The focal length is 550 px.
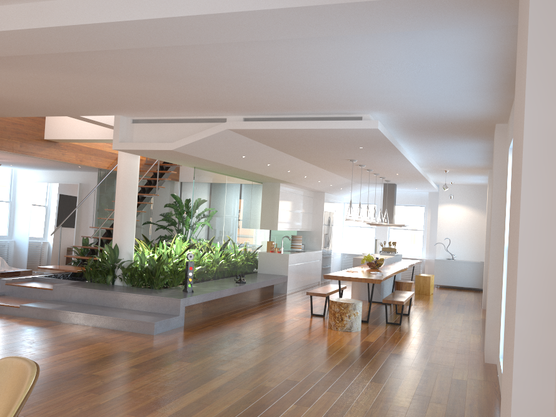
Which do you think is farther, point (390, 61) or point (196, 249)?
point (196, 249)

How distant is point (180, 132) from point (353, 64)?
3243mm

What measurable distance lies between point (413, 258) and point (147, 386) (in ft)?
38.2

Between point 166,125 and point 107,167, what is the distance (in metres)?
3.89

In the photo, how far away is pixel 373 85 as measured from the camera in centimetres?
490

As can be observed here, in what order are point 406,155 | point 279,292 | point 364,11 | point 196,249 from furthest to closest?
point 279,292 > point 196,249 > point 406,155 > point 364,11

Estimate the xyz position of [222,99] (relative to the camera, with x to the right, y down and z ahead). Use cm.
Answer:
(-58, -115, 582)

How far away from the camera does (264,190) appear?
38.1 feet

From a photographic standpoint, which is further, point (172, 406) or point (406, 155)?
point (406, 155)

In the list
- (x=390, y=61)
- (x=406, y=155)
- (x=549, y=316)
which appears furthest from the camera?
(x=406, y=155)

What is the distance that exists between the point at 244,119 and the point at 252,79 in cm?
179

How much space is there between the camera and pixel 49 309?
7.28 metres

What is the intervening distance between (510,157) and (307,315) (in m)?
4.31

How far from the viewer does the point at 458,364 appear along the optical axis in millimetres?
6062

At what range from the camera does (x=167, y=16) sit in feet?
10.8

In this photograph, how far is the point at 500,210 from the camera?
20.5 feet

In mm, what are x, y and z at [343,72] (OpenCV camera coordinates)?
(538, -1117, 4537)

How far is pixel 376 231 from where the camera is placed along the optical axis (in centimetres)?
1588

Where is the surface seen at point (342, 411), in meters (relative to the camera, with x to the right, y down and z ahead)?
(0.50, 1.59, 4.33)

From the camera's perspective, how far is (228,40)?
3.67 meters

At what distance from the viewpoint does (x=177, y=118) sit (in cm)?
701

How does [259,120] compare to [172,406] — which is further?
[259,120]

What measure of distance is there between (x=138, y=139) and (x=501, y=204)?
178 inches
